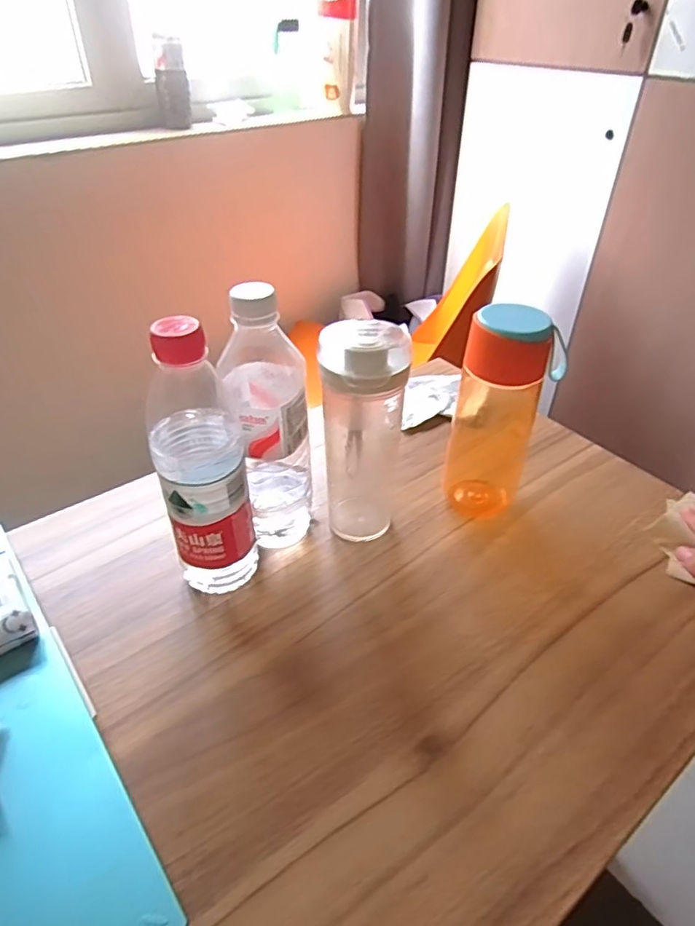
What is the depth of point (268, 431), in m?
0.420
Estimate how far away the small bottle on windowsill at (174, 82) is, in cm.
117.7
